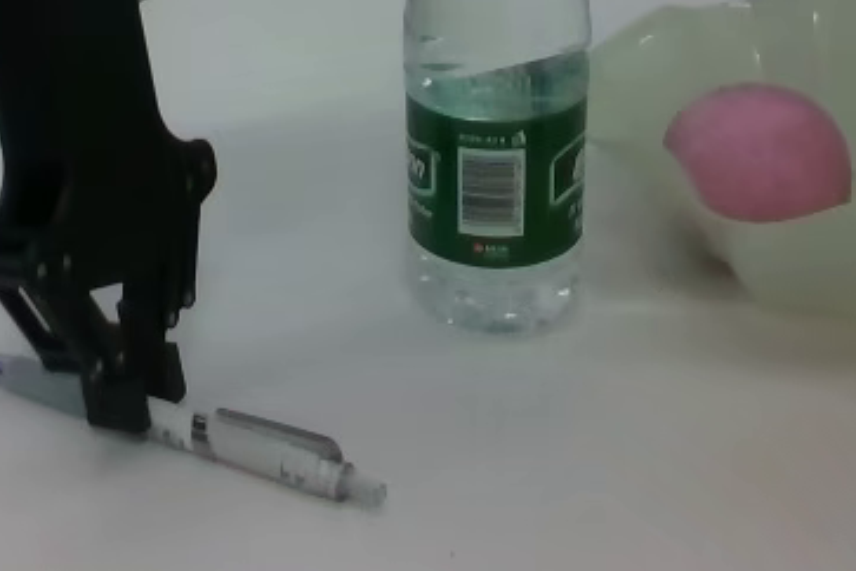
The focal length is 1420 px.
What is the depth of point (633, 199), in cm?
57.1
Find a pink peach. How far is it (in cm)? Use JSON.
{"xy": [758, 152], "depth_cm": 49.1}
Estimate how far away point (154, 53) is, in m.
0.73
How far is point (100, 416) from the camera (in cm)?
42.7
